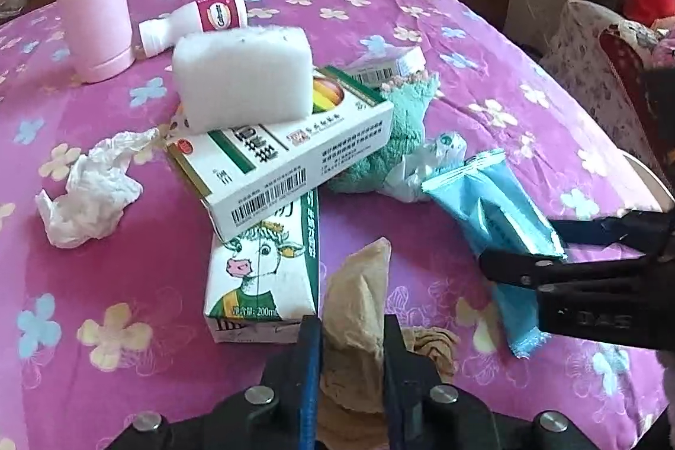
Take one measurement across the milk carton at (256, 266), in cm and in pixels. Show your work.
Physical size ≈ 4.8 cm
Opposite edges: (208, 266), (318, 266)
Size in the image = 318 − 208 = 110 px
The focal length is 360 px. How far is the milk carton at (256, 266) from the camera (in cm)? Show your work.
Depth = focal length × physical size / size in the image = 360 × 4.8 / 110 = 15.7 cm
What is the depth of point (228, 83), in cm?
13.7
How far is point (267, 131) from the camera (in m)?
0.16
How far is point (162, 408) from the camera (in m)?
0.14
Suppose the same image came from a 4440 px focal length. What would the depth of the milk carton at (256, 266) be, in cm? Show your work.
Depth = focal length × physical size / size in the image = 4440 × 4.8 / 110 = 193.7 cm
